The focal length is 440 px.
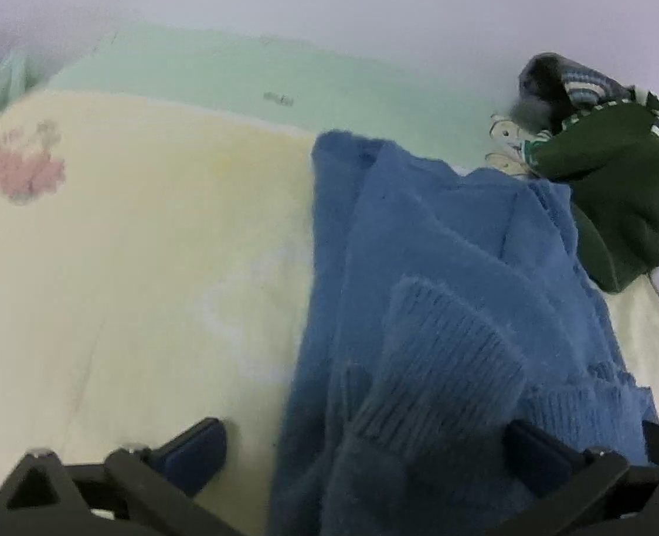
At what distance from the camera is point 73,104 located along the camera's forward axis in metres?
0.30

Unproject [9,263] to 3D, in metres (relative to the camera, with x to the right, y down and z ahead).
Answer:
(-0.165, -0.008, 0.180)

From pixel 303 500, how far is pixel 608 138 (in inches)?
16.37

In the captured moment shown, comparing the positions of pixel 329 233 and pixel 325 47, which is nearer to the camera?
pixel 329 233

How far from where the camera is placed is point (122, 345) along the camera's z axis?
6.62 inches

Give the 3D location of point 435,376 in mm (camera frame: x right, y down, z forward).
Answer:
(33, 33, 128)

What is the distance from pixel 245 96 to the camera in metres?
0.37

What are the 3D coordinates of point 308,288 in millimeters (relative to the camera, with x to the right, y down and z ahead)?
(-10, 10, 219)

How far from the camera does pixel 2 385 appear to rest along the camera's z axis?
13.7cm

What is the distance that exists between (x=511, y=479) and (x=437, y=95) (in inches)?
19.07

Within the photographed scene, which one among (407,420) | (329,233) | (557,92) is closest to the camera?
(407,420)

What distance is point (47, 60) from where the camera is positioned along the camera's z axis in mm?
485

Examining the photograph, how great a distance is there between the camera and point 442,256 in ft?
0.69

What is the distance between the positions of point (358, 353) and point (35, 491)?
0.12 meters

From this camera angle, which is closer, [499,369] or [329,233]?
[499,369]

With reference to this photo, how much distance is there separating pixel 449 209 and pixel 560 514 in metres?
0.26

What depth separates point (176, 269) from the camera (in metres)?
0.21

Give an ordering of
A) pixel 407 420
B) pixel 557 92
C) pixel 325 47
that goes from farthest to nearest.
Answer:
pixel 325 47 > pixel 557 92 > pixel 407 420

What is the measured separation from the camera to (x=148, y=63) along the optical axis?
1.284 ft

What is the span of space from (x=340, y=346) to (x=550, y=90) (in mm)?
449

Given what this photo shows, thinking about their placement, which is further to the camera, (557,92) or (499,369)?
(557,92)

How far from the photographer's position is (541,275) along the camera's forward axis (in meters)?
0.24

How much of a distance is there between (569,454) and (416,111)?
0.42 meters
